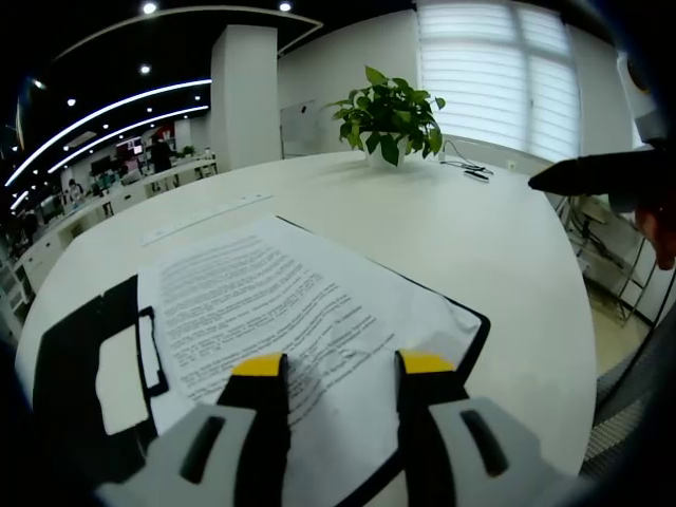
distance from camera to the spot at (x=428, y=71), in meters? Roughly is fine.
1.60 meters

I'm trying to figure out if the spot at (x=224, y=82) or the page at pixel (x=276, y=297) is closer to the camera. Which?
The page at pixel (x=276, y=297)

Is the spot at (x=517, y=346) less than 0.09 meters out from the lens? Reply YES or NO.
NO

Could you check which is nearer to the camera, the spot at (x=387, y=239) or the spot at (x=338, y=415)?
The spot at (x=338, y=415)

Need depth of the spot at (x=205, y=364) from the camera. I need it in meters. Roughly is fine.
0.11 meters

how far is the page at pixel (x=276, y=297) from the spot at (x=331, y=116) in real life
I need it in meters. Roughly is fine.
3.10 meters

Give me the range from the camera to the spot at (x=331, y=116). I need it in meters. Roughly is fine.
2.62 meters

